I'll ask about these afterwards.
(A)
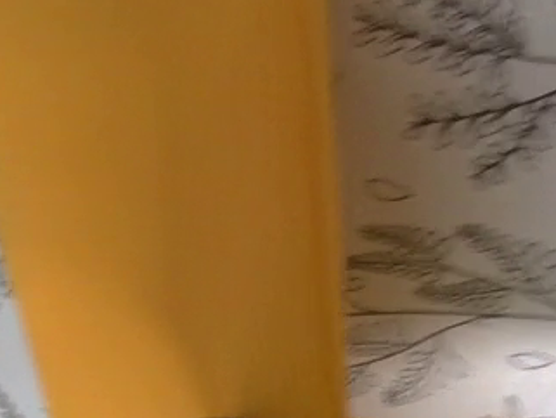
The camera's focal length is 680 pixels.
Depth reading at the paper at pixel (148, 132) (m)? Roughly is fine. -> 0.12 meters.
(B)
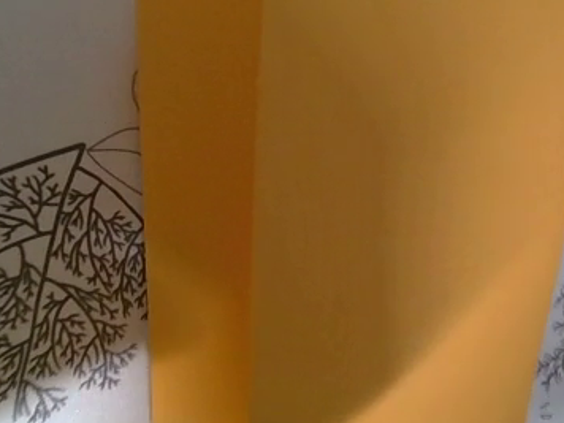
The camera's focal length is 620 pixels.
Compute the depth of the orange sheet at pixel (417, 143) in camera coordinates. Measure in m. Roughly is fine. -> 0.12 meters.
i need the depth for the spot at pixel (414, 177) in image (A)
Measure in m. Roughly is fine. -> 0.11 meters.
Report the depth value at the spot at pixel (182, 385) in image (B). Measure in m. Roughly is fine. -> 0.12 meters.
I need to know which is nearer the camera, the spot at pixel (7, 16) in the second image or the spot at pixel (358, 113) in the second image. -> The spot at pixel (7, 16) in the second image.
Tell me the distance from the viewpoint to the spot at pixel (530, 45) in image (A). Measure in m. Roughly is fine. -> 0.10 meters.
